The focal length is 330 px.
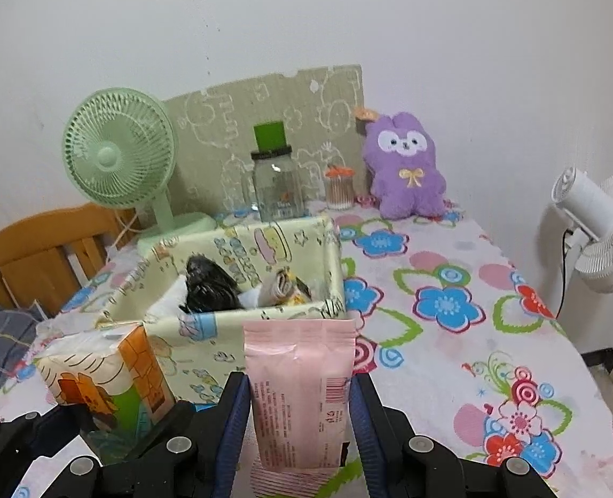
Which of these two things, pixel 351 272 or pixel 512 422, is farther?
pixel 351 272

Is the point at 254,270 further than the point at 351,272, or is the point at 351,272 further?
the point at 351,272

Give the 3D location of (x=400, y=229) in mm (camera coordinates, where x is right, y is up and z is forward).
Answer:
(153, 35, 524)

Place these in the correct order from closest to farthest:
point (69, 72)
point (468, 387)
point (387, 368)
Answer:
point (468, 387) → point (387, 368) → point (69, 72)

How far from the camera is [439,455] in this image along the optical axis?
6.5 centimetres

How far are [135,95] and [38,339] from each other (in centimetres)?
41.2

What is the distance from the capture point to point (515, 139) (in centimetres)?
61.6

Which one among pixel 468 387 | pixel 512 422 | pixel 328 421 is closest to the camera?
pixel 328 421

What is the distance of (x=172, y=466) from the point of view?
0.060 metres

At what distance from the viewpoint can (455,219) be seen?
54.0 centimetres

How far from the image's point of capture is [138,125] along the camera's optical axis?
441 millimetres

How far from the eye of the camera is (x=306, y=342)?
0.112 meters

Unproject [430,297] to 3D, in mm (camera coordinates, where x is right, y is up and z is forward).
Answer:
(141, -52, 351)

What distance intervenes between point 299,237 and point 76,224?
0.716m

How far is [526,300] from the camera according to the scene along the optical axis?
32.0 cm

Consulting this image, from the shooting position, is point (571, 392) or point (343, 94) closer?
point (571, 392)

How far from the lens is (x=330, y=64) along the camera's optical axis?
590mm

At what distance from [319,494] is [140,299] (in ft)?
0.769

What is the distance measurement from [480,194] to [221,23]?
672 millimetres

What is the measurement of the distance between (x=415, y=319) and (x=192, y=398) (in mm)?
229

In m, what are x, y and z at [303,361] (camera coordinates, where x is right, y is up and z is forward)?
(-0.001, -0.039, 0.111)

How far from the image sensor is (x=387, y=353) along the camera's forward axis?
0.285m

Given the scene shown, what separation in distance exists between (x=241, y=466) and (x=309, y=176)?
59.1 cm
